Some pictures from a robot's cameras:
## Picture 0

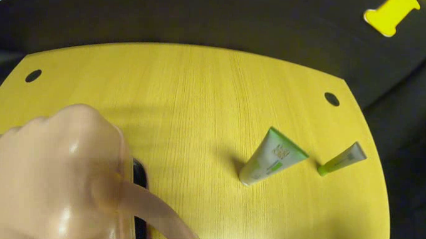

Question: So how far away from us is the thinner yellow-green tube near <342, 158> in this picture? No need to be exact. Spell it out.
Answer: Three hundred six millimetres.

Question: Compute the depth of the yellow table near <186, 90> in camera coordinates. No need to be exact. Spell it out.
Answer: Four hundred fourteen millimetres.

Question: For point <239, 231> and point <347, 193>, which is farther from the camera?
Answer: Point <347, 193>.

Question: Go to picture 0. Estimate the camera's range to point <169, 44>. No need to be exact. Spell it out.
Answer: Five hundred three millimetres.

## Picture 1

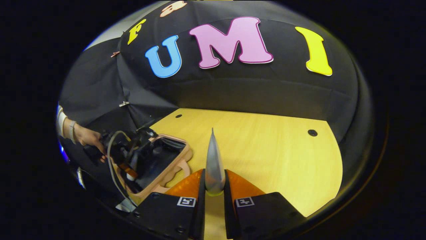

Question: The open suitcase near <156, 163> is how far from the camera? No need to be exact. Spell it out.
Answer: Three hundred eighty-nine millimetres.

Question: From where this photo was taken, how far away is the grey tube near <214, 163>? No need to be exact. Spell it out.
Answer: Ninety-three millimetres.

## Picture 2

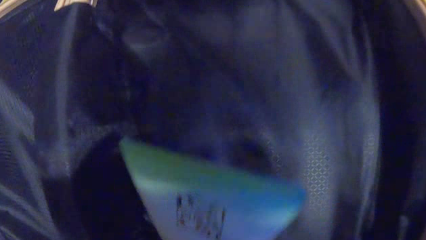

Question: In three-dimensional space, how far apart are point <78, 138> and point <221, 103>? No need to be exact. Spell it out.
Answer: One hundred four millimetres.

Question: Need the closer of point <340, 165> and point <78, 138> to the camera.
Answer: Point <78, 138>.

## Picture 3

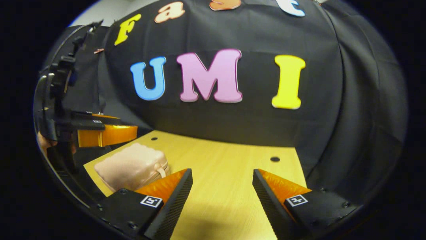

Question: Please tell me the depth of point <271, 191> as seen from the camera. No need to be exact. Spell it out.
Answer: Eighty-five millimetres.

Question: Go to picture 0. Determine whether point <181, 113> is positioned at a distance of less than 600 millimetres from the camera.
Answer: Yes.

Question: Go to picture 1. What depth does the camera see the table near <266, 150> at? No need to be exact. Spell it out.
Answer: Three hundred sixty-seven millimetres.

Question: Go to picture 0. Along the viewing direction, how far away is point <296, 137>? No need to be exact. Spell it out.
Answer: Three hundred ninety millimetres.

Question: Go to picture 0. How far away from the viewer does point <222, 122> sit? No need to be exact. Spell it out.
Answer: Three hundred eighty-two millimetres.

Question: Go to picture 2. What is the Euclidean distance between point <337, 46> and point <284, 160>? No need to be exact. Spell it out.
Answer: One hundred twenty-eight millimetres.

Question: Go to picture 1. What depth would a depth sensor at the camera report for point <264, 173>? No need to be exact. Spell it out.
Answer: Two hundred eighty-five millimetres.

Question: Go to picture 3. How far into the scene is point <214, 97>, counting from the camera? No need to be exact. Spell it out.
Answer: Six hundred seventy-one millimetres.

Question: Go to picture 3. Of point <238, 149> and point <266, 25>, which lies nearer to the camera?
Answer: Point <266, 25>.

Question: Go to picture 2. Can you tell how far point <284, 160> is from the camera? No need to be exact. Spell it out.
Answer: One hundred fifty-six millimetres.

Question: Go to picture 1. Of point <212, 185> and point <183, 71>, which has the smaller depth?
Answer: Point <212, 185>.

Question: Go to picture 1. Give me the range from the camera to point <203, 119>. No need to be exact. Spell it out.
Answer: Six hundred eighty-two millimetres.

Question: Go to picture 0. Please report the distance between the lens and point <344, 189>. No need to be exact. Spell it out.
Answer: Three hundred forty-nine millimetres.

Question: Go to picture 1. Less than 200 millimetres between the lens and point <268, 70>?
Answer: No.

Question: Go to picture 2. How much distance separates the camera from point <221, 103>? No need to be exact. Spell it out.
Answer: One hundred sixty-two millimetres.

